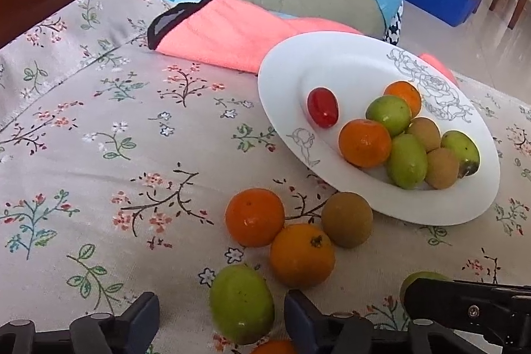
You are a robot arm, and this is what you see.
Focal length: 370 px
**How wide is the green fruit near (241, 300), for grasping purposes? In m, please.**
0.026 m.

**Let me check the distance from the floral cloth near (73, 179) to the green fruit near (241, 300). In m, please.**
0.125 m.

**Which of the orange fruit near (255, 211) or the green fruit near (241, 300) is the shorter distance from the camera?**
The green fruit.

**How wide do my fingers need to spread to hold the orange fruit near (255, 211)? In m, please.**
0.029 m.

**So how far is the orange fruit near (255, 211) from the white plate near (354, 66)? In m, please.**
0.193 m.

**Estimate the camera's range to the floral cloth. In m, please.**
0.206 m.

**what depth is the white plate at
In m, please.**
0.287 m.

